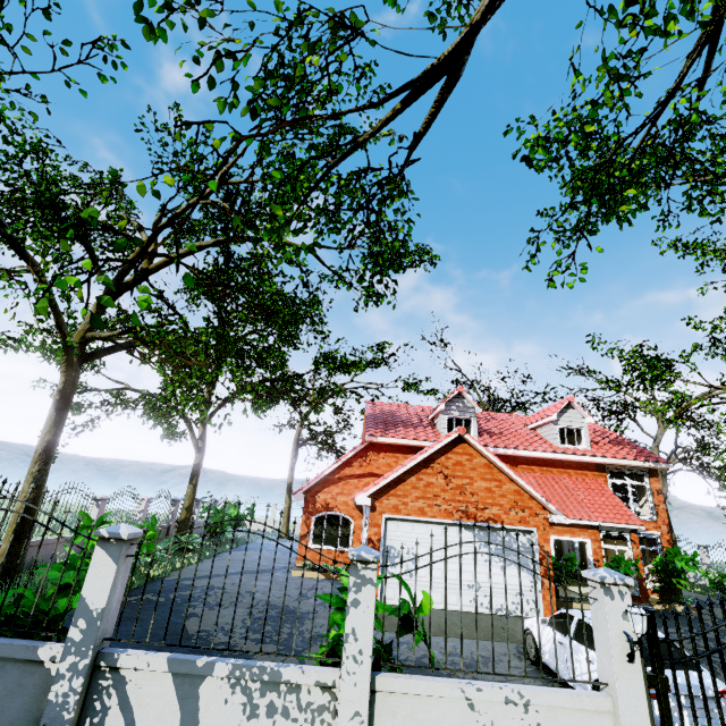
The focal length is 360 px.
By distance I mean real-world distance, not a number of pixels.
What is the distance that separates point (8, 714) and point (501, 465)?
39.9 ft

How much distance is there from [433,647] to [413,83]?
37.0ft

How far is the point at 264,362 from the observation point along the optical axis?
60.0 ft

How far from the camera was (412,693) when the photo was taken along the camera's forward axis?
14.3ft

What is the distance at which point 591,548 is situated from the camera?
15.5m

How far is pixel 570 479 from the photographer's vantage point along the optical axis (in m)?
18.3

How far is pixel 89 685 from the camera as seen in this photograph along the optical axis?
4277 millimetres

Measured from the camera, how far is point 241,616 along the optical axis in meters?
9.97

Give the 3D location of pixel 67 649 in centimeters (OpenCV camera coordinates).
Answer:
(-349, 339, 429)

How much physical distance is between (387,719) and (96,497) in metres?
14.4

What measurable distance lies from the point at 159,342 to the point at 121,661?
8244 millimetres

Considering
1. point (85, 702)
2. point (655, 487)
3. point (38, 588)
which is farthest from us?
point (655, 487)

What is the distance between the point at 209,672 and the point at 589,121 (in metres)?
8.37

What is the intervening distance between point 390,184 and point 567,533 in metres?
16.3

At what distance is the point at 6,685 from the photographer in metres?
4.25

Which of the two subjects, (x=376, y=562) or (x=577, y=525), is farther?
(x=577, y=525)

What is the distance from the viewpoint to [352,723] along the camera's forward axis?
4145 millimetres

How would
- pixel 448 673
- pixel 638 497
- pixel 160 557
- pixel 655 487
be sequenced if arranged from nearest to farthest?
pixel 448 673 < pixel 160 557 < pixel 655 487 < pixel 638 497

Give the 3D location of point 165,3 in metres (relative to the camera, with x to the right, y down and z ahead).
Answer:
(-1.69, -3.06, 3.09)

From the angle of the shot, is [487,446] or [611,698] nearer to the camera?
[611,698]

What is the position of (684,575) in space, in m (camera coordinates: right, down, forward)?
(14.63, 9.68, 16.52)

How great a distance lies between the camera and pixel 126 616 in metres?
9.19

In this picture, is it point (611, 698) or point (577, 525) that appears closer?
point (611, 698)
